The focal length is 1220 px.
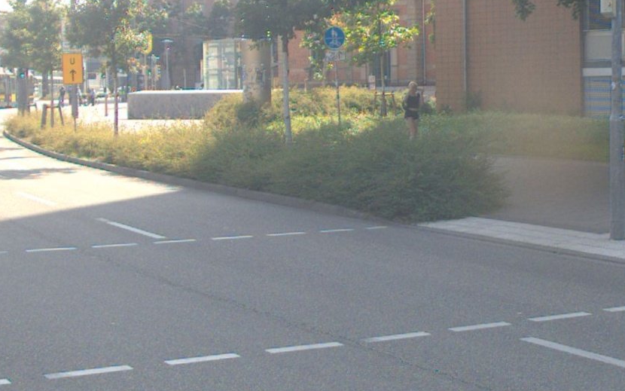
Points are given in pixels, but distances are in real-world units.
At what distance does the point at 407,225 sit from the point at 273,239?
1973 mm

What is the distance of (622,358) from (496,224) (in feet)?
23.9

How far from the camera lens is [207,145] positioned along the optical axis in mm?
22547

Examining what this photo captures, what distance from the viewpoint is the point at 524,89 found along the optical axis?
133 feet

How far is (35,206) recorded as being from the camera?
60.7ft

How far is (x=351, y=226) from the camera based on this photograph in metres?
15.3

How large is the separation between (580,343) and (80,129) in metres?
31.2

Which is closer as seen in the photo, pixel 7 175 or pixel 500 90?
pixel 7 175

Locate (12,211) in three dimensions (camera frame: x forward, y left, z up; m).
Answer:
(17.91, 4.29, -0.20)

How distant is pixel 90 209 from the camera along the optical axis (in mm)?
18089

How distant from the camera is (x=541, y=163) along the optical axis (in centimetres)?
2254

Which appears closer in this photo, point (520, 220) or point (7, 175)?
point (520, 220)

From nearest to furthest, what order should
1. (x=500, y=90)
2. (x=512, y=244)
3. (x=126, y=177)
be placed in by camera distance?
(x=512, y=244) → (x=126, y=177) → (x=500, y=90)

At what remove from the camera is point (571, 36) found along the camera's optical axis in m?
38.9

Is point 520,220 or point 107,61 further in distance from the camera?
point 107,61

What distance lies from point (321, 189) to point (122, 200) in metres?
3.75

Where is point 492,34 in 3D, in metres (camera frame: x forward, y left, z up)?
(41.43, -6.22, 5.29)

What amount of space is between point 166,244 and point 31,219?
12.5 feet

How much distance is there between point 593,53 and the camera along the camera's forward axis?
127 feet

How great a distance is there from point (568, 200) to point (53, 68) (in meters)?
23.4

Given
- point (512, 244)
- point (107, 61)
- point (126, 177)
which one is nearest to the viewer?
point (512, 244)

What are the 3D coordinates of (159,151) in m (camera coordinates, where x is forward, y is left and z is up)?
(24.70, 3.06, 0.84)

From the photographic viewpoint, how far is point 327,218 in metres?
16.3
